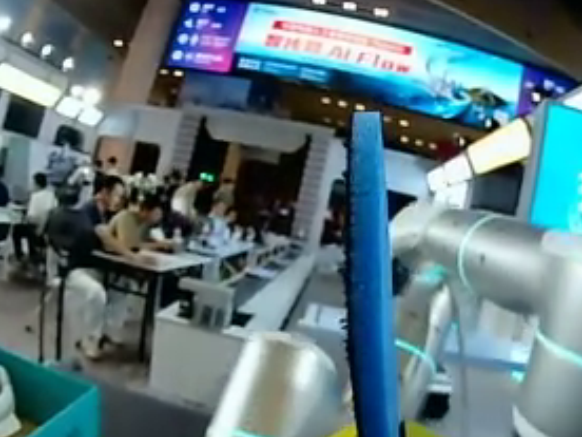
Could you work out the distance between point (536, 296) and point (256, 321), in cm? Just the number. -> 296.9
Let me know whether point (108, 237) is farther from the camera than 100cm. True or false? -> True.
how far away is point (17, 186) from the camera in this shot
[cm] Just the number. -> 538.1
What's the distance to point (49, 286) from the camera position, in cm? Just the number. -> 290.8
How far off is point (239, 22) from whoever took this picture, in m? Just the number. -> 6.252
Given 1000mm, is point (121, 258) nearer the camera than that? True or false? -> False.
